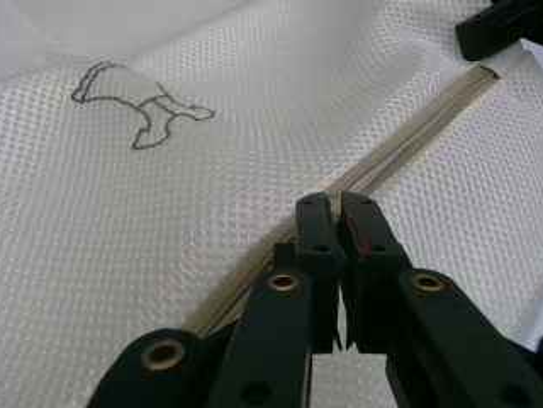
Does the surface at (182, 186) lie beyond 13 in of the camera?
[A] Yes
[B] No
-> B
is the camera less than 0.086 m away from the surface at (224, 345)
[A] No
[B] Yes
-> B
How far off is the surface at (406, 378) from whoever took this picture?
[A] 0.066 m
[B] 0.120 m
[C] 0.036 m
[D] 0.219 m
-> A
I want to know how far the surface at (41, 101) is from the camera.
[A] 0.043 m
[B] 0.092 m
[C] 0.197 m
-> C
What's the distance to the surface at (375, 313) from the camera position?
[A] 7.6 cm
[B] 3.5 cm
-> A
